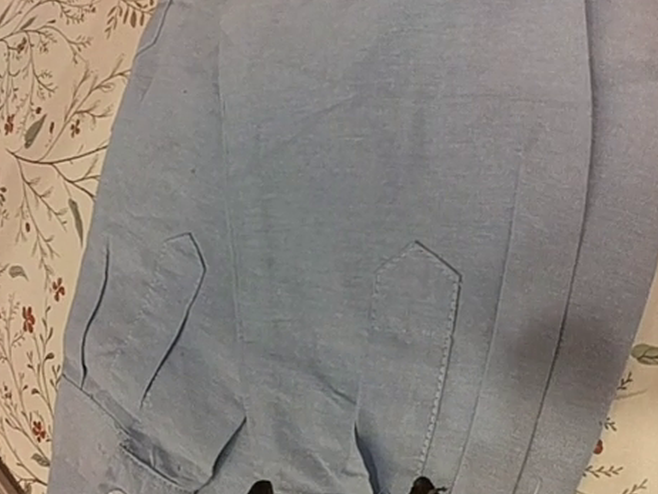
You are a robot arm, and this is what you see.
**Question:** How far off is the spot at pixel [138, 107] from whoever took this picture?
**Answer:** Approx. 23.9 cm

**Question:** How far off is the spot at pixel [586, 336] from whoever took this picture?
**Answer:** Approx. 14.2 cm

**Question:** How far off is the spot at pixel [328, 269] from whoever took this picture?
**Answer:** Approx. 18.1 cm

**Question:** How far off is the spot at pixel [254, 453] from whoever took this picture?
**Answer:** Approx. 19.0 cm

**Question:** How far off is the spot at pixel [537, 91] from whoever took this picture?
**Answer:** Approx. 15.6 cm

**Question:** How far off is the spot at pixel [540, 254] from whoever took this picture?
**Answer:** Approx. 15.1 cm

